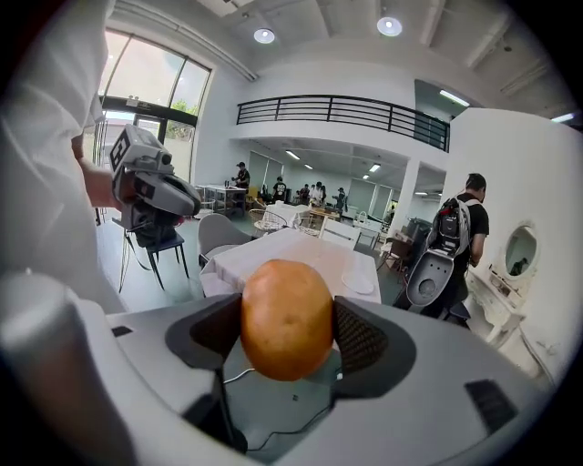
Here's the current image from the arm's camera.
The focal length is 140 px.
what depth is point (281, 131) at 323.4 centimetres
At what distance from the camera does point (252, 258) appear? 61.1 centimetres
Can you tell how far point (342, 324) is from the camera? 7.1 centimetres
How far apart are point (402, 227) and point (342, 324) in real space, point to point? 364.4 centimetres
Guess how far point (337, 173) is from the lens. 529.0 centimetres
